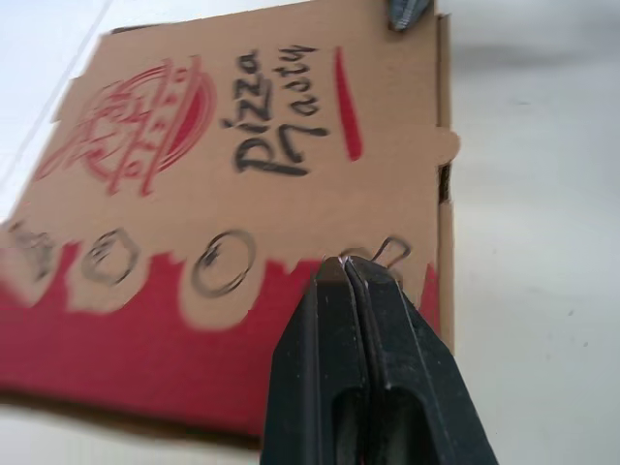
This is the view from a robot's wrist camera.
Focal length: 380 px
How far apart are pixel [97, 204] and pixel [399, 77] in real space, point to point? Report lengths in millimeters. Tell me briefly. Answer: A straight line from pixel [97, 204] to pixel [399, 77] would be 131mm long.
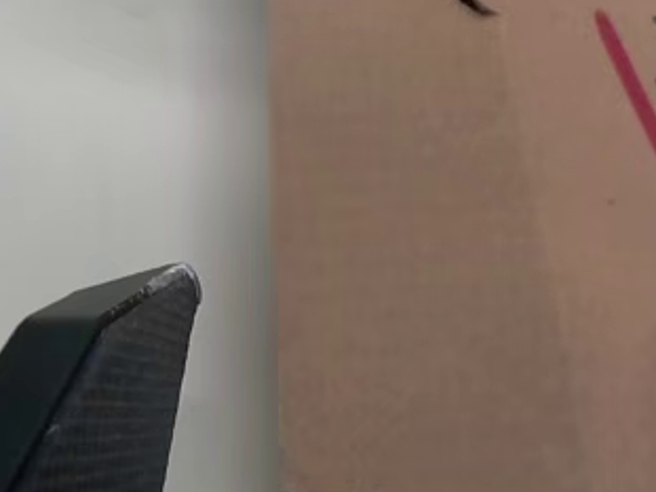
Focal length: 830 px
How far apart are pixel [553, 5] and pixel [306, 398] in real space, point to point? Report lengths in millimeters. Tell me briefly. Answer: A straight line from pixel [553, 5] to pixel [306, 398] would be 84mm long.
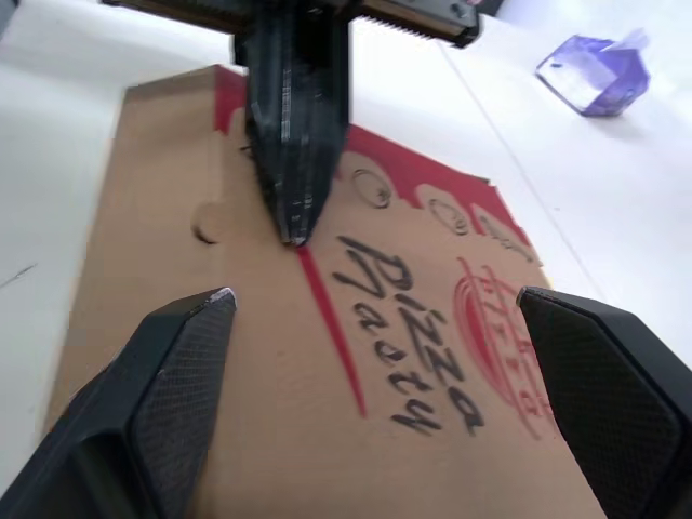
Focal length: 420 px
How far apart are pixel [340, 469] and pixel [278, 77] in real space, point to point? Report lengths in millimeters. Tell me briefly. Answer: A straight line from pixel [340, 469] to pixel [278, 77] would be 110mm long.
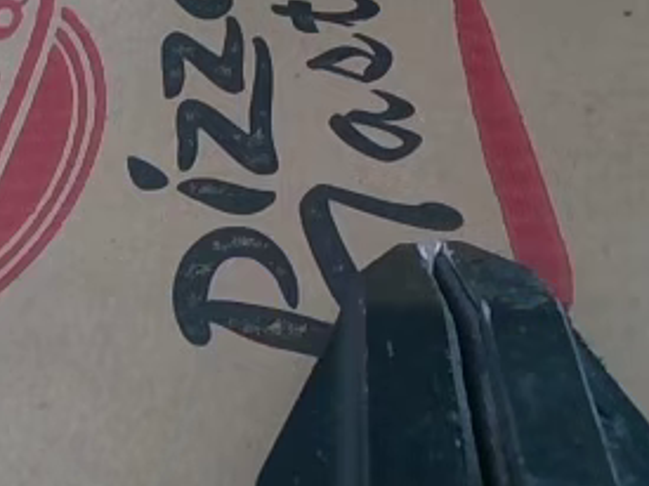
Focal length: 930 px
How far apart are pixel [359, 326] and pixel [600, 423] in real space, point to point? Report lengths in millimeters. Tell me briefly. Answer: A straight line from pixel [359, 326] to pixel [600, 423] would be 22mm long.
